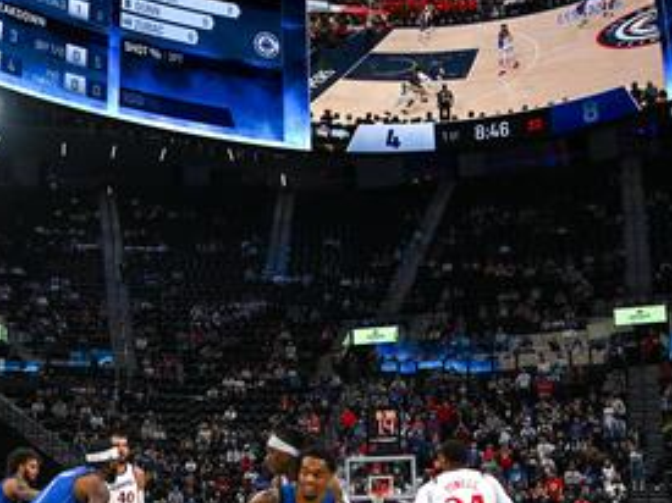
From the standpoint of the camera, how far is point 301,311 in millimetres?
38961

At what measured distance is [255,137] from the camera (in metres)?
35.6

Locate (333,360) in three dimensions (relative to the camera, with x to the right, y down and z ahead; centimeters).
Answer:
(-13, 359, 3688)

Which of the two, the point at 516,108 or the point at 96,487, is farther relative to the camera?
the point at 516,108

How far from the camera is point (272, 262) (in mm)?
41565

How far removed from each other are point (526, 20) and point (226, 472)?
18.1 metres

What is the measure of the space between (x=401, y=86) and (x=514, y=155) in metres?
6.54

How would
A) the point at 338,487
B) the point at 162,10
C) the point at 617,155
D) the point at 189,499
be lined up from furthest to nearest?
the point at 617,155 > the point at 162,10 > the point at 189,499 > the point at 338,487

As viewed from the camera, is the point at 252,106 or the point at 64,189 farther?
the point at 64,189

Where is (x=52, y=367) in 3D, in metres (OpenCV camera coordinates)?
(-9.08, 3.74, 34.64)

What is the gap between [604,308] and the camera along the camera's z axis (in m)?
35.9

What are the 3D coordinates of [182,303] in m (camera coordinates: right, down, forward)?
(-5.50, 1.88, 39.18)

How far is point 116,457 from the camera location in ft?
33.2

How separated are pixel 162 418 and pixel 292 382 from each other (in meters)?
4.36

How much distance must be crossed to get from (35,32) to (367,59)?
12.0 metres

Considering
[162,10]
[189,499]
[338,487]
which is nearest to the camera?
[338,487]

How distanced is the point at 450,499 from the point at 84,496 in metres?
2.58

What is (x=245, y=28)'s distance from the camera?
3651 cm

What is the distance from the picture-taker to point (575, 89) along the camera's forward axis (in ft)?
118

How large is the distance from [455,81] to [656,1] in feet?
21.2

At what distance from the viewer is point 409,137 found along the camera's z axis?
3769 cm

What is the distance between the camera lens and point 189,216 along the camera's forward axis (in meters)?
43.3
